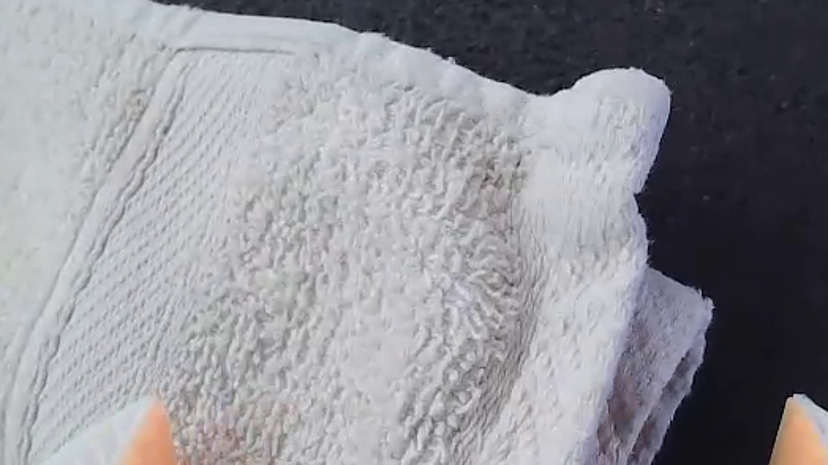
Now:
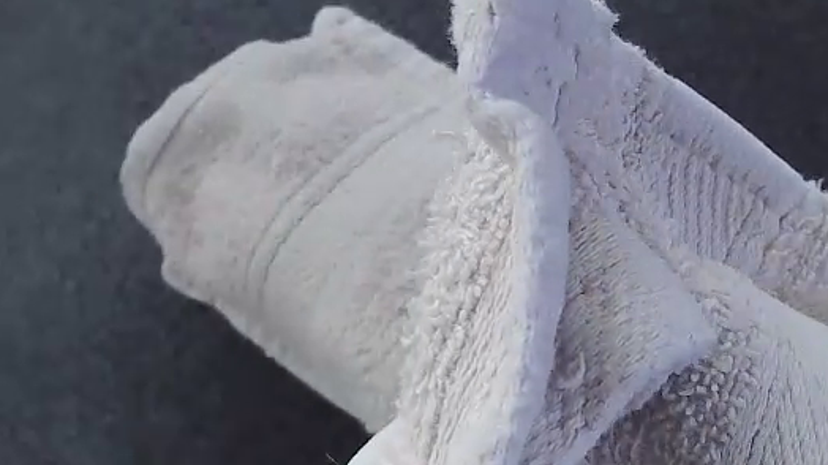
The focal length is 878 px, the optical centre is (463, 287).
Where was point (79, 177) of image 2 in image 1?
out of view
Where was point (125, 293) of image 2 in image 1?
out of view
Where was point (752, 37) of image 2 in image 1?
out of view
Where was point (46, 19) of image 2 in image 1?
out of view
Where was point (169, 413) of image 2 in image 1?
out of view
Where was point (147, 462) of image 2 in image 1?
out of view
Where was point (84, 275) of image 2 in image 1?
out of view
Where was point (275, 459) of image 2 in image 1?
out of view
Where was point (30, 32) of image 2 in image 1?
out of view
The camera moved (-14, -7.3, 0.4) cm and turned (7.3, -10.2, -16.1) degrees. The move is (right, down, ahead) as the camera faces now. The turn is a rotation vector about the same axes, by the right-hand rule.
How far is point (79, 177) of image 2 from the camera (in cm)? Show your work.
Match in image 1: out of view, so can't triangulate
Depth ≈ 31.0 cm
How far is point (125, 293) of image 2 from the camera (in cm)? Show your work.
Match in image 1: out of view, so can't triangulate
Depth ≈ 28.0 cm
